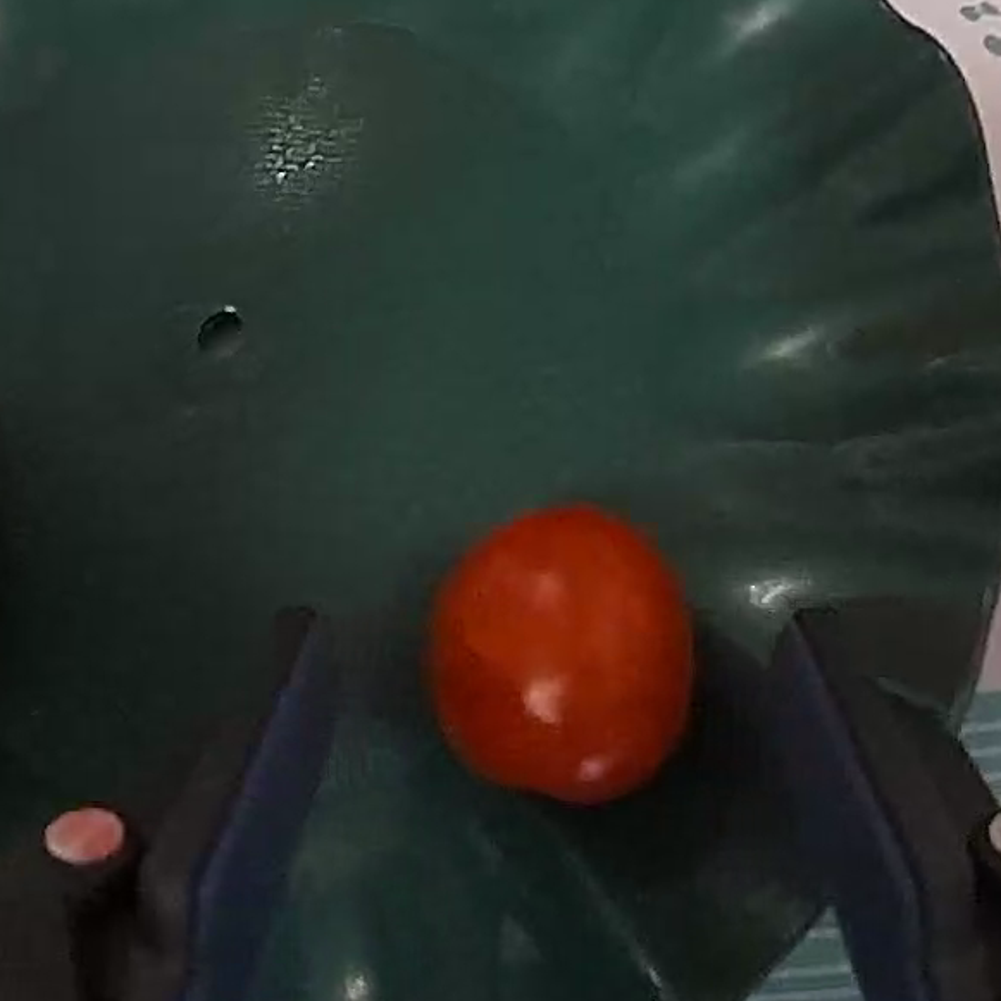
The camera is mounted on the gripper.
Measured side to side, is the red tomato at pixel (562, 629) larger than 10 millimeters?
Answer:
Yes
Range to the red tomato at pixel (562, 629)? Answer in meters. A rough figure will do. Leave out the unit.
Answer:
0.12
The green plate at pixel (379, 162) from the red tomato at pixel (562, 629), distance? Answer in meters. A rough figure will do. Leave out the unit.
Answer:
0.09
